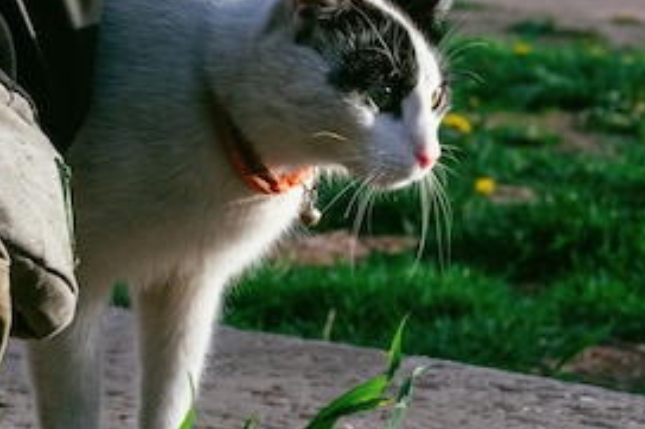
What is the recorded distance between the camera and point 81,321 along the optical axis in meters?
2.42

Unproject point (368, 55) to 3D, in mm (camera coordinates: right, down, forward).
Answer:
(57, -196, 2638)

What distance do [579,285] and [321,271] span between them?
0.55 m

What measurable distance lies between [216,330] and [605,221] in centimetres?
160

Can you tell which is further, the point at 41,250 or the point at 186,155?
the point at 186,155

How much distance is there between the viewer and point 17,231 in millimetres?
1814

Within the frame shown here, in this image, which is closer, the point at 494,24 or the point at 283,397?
the point at 283,397

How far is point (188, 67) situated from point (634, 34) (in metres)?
5.84

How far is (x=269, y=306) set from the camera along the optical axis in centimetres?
424

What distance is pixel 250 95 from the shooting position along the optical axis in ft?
8.21

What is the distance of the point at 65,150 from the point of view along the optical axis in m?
2.36

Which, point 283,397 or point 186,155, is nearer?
point 186,155

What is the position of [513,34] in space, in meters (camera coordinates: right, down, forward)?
(0.70, -0.66, 7.82)

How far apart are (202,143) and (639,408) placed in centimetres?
83

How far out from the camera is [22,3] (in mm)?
2088

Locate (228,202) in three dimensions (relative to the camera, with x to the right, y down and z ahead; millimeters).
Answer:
(-108, -14, 2486)

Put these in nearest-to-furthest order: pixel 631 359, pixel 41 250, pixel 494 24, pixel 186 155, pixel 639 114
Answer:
1. pixel 41 250
2. pixel 186 155
3. pixel 631 359
4. pixel 639 114
5. pixel 494 24

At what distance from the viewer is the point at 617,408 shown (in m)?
2.94

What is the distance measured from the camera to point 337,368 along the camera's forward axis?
10.4 ft

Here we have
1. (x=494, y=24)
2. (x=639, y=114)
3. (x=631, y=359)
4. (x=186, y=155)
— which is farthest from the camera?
(x=494, y=24)

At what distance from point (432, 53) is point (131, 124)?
0.53m

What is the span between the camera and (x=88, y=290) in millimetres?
2446

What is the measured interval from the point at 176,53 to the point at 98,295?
29 centimetres
